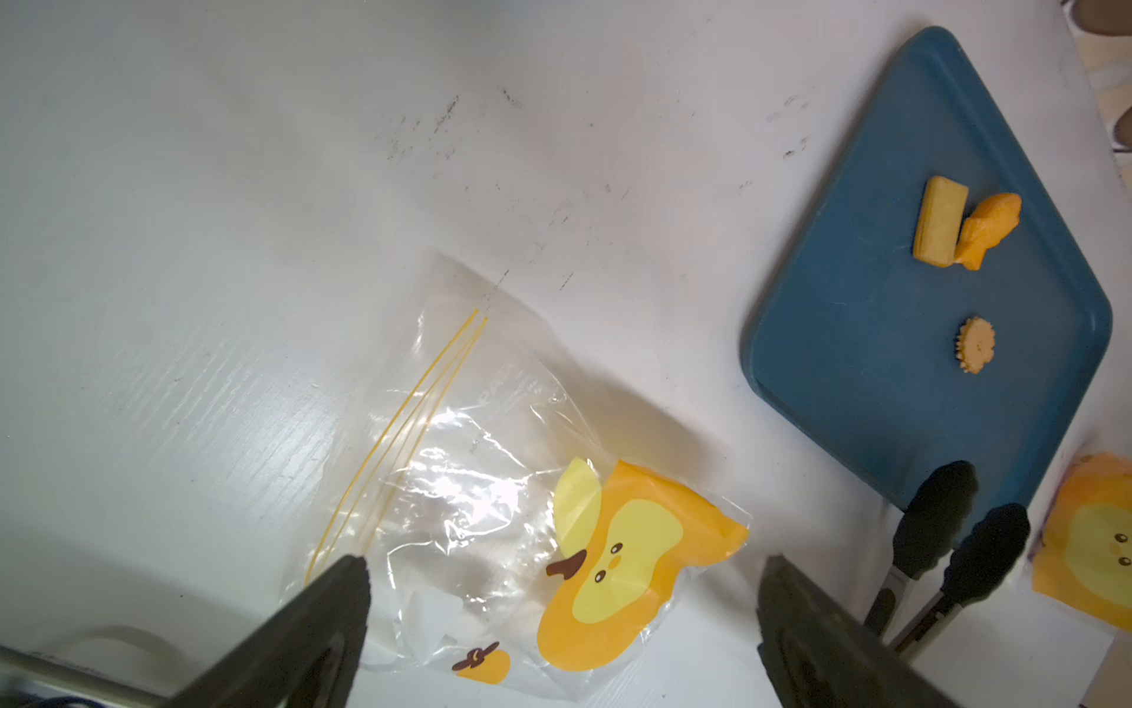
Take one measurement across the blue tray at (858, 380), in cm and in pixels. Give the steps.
True size ~ 27.6 cm
Opposite edges: (855, 473), (1026, 156)
Size in the image = sqrt((1026 - 855)**2 + (473 - 156)**2) = 360 px
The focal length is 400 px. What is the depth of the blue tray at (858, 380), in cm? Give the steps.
Distance from the camera = focal length * true size / size in the image = 400 * 27.6 / 360 = 30.7 cm
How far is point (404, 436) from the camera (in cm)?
20.4
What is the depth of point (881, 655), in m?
0.066
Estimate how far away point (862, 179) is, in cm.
27.1
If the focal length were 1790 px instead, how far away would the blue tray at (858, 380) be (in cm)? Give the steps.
Distance from the camera = focal length * true size / size in the image = 1790 * 27.6 / 360 = 137.2 cm
